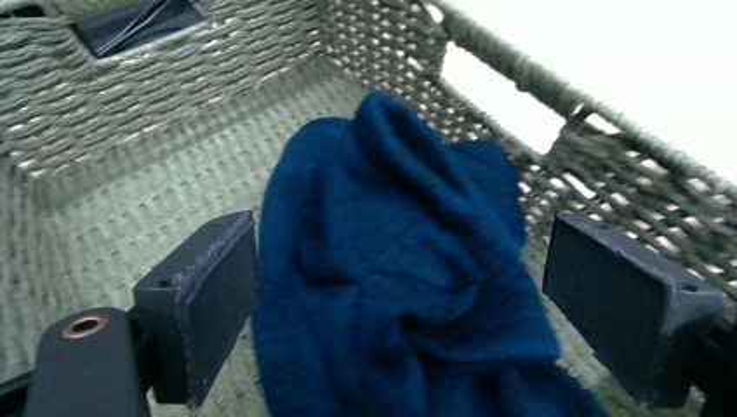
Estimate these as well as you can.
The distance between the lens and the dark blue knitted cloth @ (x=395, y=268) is 6 in.
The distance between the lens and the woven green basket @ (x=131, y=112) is 11 in.
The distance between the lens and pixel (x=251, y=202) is 11 in.
